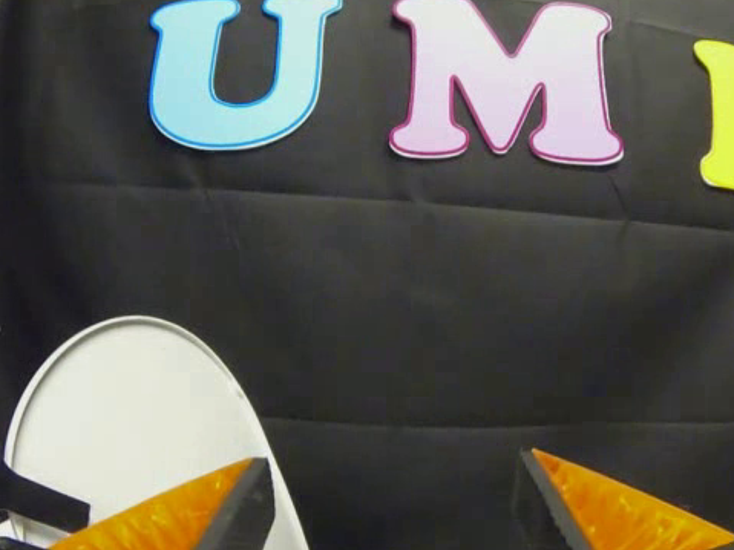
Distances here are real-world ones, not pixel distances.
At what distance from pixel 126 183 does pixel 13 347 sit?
439mm

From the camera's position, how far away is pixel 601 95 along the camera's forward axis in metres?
0.686

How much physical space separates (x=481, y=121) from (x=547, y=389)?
485 millimetres

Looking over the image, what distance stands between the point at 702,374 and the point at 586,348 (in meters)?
0.239

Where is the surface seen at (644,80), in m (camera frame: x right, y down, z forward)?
(0.453, -0.367, 0.678)

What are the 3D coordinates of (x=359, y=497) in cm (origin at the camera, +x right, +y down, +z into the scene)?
(-1.8, 41.8, 75.0)

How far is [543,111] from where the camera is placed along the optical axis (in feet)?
2.298

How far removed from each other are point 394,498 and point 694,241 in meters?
0.690

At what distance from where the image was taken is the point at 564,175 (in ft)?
2.313

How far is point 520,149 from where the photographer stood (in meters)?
0.708

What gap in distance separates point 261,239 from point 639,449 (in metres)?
0.740

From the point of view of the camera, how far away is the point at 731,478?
70.6cm

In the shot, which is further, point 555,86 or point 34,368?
point 34,368

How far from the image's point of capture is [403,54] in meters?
0.711

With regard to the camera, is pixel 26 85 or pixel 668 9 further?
pixel 26 85

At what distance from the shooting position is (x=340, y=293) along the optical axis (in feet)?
2.414

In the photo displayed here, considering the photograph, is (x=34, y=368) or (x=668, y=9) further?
(x=34, y=368)

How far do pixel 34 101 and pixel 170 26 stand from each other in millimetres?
317

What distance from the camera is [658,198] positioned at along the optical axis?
0.694 m

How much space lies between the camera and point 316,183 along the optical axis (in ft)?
2.397

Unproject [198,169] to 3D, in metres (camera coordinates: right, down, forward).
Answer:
(-0.264, -0.186, 0.735)
